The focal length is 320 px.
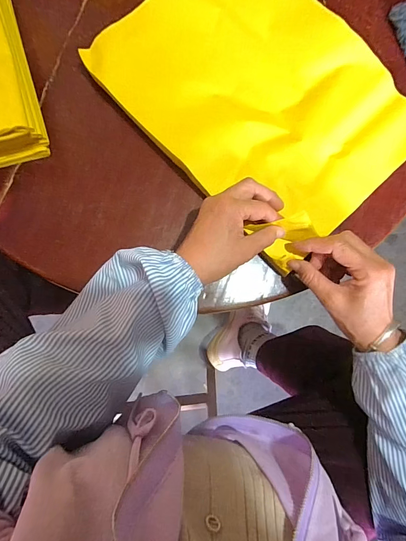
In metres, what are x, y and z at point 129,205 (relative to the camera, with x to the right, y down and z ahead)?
(-0.090, -0.079, 0.393)

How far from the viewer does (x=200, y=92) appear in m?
0.38

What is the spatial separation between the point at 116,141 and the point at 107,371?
27.7 cm

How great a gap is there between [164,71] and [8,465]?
0.41m

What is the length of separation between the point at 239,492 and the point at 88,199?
33.9 cm

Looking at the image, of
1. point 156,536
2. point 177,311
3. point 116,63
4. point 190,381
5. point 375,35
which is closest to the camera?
point 156,536

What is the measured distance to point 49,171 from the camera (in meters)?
0.39

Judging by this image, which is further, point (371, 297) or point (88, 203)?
point (88, 203)

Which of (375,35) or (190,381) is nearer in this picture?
(375,35)

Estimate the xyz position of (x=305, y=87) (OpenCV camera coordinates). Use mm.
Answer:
(126, -225, 392)

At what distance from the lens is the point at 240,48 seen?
0.39 metres

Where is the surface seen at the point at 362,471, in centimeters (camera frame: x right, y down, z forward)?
(17.4, 21.9, 34.1)

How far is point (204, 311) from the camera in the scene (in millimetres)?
400

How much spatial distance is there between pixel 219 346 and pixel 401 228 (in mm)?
660

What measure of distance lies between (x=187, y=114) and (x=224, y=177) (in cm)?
8.7

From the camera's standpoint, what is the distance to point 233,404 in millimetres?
878

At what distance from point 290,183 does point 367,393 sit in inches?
9.72

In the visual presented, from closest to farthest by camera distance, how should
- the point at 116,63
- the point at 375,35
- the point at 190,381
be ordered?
the point at 116,63, the point at 375,35, the point at 190,381

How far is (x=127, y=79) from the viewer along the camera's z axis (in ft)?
1.23

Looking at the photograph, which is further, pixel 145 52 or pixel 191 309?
pixel 145 52

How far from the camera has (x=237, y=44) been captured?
15.53 inches

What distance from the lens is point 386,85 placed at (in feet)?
1.28

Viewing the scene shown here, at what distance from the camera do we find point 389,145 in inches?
15.38
